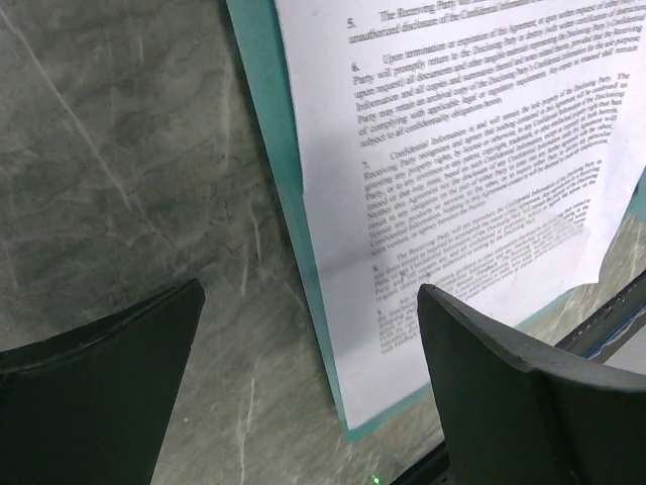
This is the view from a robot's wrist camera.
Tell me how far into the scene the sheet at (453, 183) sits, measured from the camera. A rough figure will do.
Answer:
20 cm.
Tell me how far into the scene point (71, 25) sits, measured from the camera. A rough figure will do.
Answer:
10 cm.
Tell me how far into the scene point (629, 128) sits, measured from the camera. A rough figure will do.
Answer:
27 cm.
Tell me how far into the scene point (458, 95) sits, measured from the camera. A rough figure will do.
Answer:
18 cm.
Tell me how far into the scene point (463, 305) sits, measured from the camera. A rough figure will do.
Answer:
12 cm.
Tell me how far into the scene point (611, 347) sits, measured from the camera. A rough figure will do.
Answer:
49 cm.
